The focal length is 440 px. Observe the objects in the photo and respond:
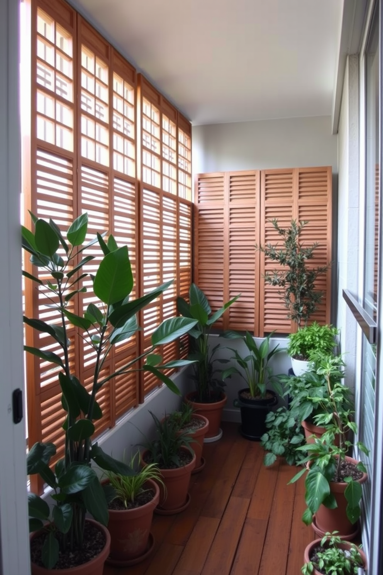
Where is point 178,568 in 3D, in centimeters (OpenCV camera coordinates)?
(-6, 135, 212)

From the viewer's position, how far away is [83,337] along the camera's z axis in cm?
215

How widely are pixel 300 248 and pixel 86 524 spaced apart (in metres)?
2.57

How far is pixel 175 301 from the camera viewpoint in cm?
361

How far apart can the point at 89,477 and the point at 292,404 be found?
5.12 ft

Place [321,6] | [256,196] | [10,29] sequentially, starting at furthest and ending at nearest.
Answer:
[256,196] > [321,6] > [10,29]

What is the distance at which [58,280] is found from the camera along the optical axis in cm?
162

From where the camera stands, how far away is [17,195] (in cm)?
112

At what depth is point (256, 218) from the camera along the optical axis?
3.91m

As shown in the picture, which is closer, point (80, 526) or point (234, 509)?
point (80, 526)

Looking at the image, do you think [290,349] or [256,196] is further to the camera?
[256,196]

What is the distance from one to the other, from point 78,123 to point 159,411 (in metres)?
2.03

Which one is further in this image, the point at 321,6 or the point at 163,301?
the point at 163,301

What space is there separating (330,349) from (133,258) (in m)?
1.49

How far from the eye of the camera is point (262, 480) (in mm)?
2977

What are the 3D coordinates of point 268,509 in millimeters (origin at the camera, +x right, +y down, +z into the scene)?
(459, 1328, 2643)

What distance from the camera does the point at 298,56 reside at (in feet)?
9.04

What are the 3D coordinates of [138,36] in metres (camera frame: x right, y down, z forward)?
(-0.30, -1.41, 2.48)

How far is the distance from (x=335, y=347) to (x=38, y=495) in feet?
7.79

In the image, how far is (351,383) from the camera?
2613mm

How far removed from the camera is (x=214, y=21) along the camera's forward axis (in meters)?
2.32

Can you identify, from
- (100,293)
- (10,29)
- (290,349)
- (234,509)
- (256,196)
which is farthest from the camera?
(256,196)

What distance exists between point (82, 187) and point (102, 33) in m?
0.92
